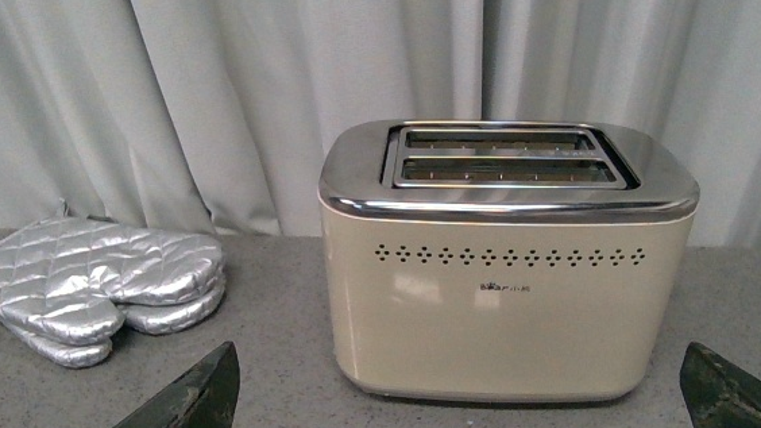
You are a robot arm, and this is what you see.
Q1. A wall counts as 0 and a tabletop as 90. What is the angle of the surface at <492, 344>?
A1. ~0 deg

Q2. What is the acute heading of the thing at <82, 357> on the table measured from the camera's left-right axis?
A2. ~10 deg

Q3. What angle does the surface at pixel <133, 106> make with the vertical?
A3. ~4 deg

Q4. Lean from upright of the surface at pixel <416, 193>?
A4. ~86 deg

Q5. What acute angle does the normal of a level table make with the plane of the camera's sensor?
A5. ~29 deg

